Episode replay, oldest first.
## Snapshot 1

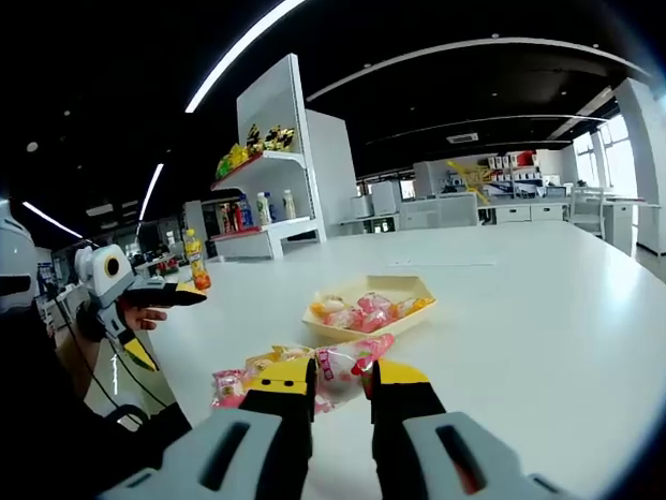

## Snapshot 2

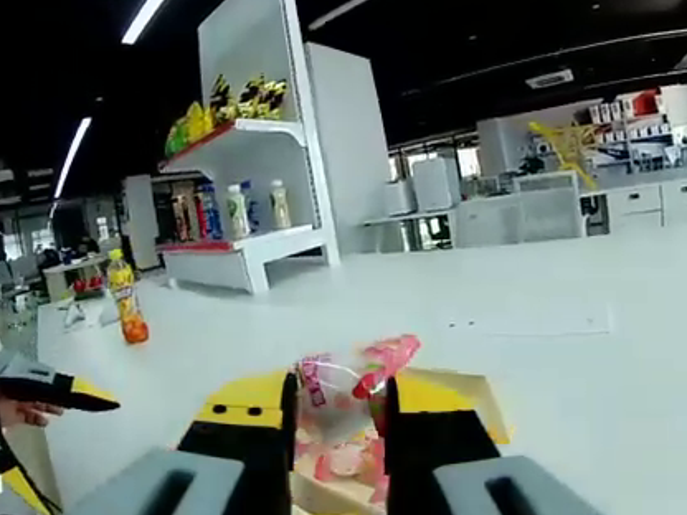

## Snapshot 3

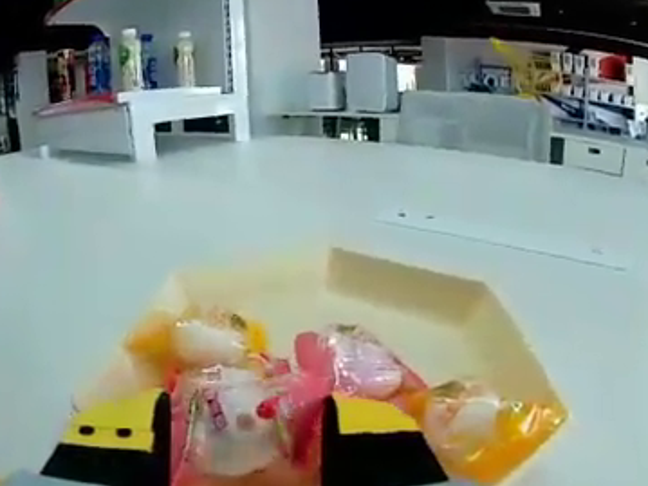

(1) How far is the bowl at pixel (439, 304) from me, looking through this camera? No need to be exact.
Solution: 23 centimeters
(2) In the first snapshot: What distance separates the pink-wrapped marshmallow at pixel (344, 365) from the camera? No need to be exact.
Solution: 10 centimeters
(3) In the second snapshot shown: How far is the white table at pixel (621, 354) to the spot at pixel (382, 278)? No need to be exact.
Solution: 71 centimeters
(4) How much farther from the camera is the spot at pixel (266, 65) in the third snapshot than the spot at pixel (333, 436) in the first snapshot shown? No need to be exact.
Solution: 250 centimeters
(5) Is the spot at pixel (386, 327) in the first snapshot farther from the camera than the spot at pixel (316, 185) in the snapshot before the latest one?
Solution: No
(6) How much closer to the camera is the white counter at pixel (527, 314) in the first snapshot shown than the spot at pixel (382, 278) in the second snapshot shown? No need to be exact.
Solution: 76 centimeters
